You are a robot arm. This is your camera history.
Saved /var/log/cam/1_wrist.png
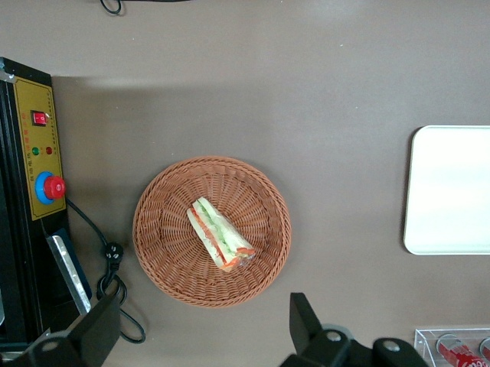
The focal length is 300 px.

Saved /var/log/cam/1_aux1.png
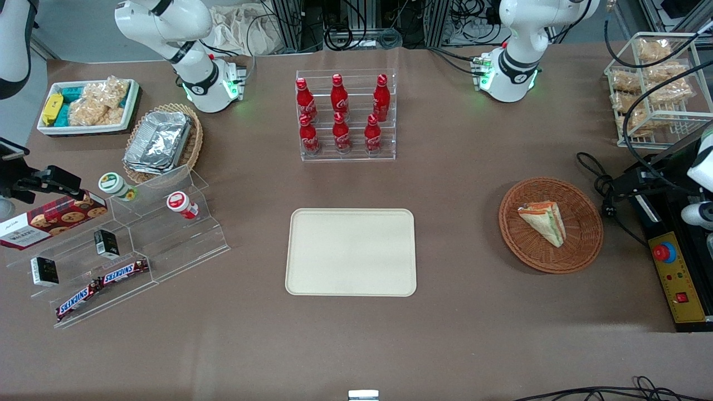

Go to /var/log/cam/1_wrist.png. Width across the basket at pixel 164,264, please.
about 29.3 centimetres
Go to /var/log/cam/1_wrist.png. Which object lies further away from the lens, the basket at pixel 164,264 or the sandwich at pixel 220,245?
the basket
